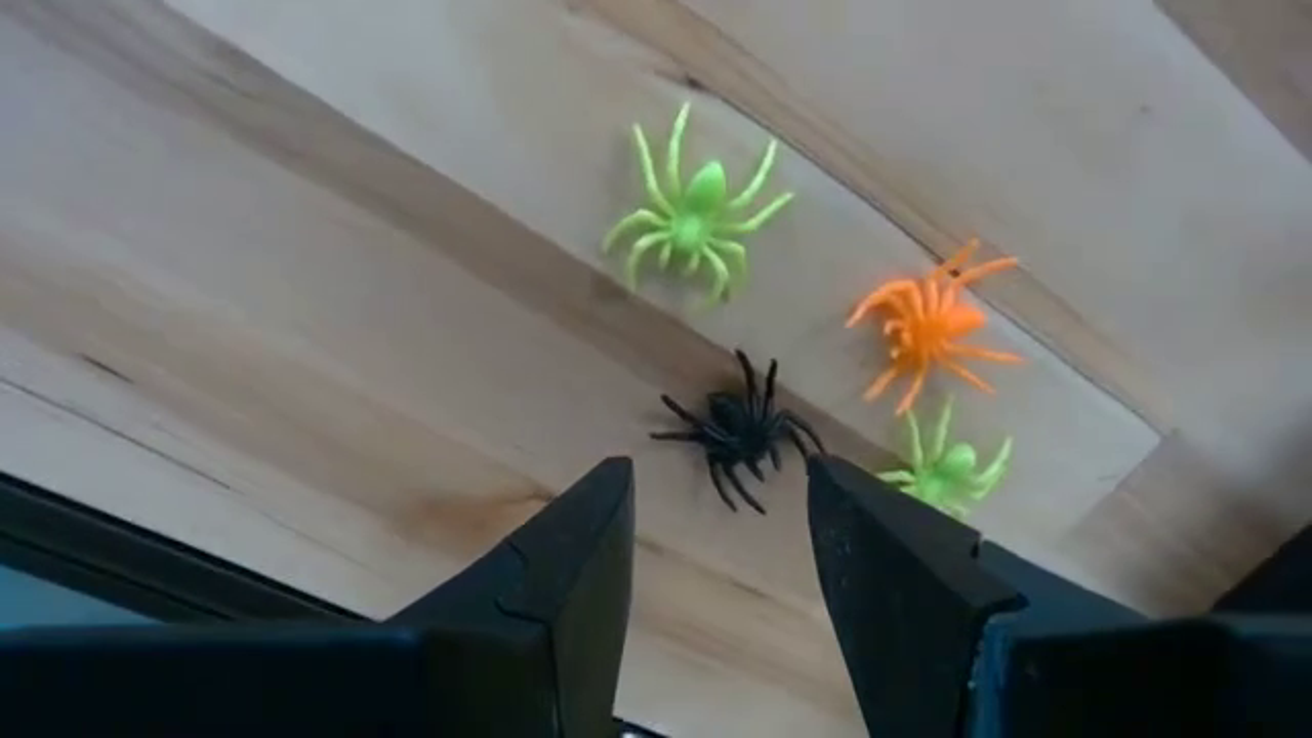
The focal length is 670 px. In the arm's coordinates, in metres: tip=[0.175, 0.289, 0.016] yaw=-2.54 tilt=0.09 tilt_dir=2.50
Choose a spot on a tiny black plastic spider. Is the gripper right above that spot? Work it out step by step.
Tiny black plastic spider: pixel (741, 433)
Spot straight below the gripper: (715, 405)
Offset right in the picture ≈ 0.005 m
Offset up in the picture ≈ -0.006 m
Picture right, in the arm's axes = (cos(yaw), sin(yaw)) = (cos(-2.54), sin(-2.54)) = (-0.824, -0.566)
Picture up, in the arm's axes = (-sin(yaw), cos(yaw)) = (0.566, -0.824)
Move = offset right × picture right + offset up × picture up = 0.005 × (-0.824, -0.566) + (-0.006) × (0.566, -0.824) = (-0.008, 0.002) m
New position = tip + move = (0.175, 0.289) + (-0.008, 0.002) = (0.167, 0.291) m
Length of the move = √((-0.008)² + 0.002²) = 0.008 m
Lined up (within 0.02 m)? 0.008 < 0.02, so yes
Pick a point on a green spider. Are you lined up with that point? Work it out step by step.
Green spider: pixel (689, 222)
Spot straight below the gripper: (715, 405)
Offset right in the picture ≈ -0.005 m
Offset up in the picture ≈ 0.036 m
Picture right, in the arm's axes = (cos(yaw), sin(yaw)) = (cos(-2.54), sin(-2.54)) = (-0.824, -0.566)
Picture up, in the arm's axes = (-sin(yaw), cos(yaw)) = (0.566, -0.824)
Move = offset right × picture right + offset up × picture up = -0.005 × (-0.824, -0.566) + 0.036 × (0.566, -0.824) = (0.024, -0.027) m
New position = tip + move = (0.175, 0.289) + (0.024, -0.027) = (0.199, 0.262) m
Length of the move = √(0.024² + (-0.027)²) = 0.036 m
Lined up (within 0.02 m)? 0.036 ≥ 0.02, so no
